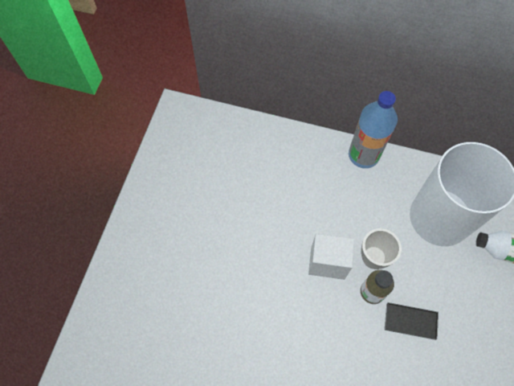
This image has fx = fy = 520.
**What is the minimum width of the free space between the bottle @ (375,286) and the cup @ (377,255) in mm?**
7

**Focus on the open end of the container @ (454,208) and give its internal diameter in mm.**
130

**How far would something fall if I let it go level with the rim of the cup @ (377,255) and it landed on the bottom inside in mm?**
67

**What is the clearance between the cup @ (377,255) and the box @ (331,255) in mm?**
18

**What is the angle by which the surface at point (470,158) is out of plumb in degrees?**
0

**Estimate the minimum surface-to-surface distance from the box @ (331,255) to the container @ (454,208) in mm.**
148

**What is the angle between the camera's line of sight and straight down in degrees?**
24

